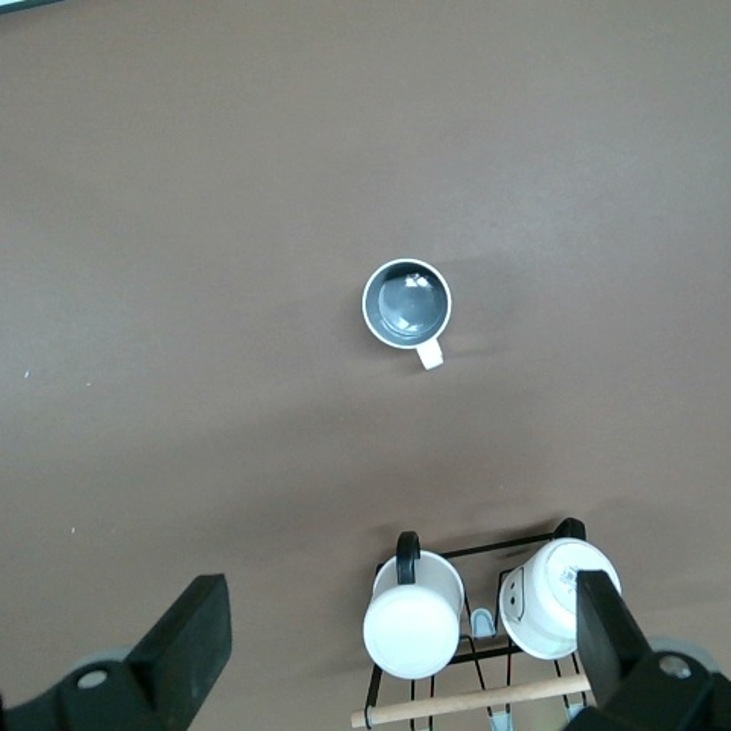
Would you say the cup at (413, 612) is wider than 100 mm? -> no
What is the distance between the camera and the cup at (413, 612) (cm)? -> It's about 51.2 cm away.
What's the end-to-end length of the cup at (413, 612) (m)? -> It's 0.119 m long.
